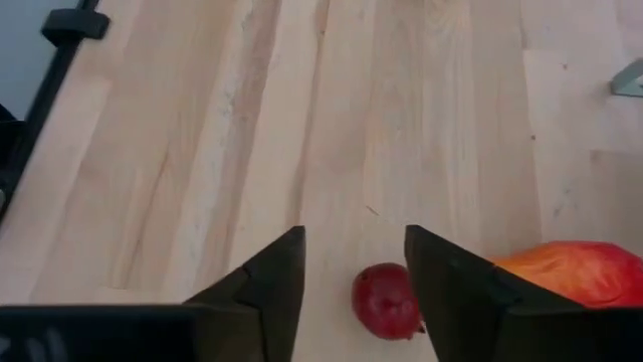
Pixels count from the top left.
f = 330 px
offset from gripper axis to the red-orange oblong fruit located at 590,270	right by 14.8cm, down by 6.1cm
the red-orange oblong fruit located at 590,270 camera range	19.2cm
